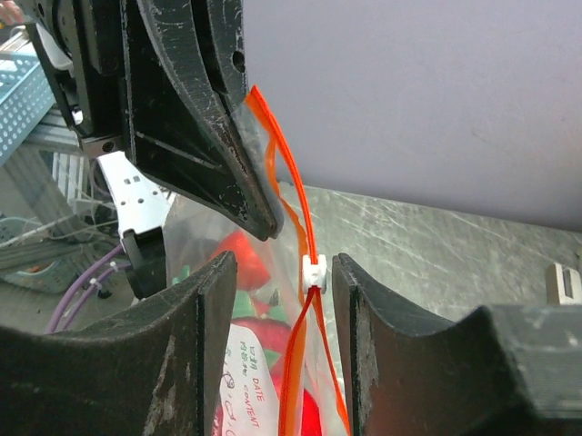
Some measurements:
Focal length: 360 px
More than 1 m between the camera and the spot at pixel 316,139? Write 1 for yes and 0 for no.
0
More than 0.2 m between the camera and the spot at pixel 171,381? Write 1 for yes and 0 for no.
0
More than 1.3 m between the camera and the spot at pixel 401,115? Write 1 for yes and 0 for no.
0
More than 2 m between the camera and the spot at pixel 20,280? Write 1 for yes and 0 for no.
0
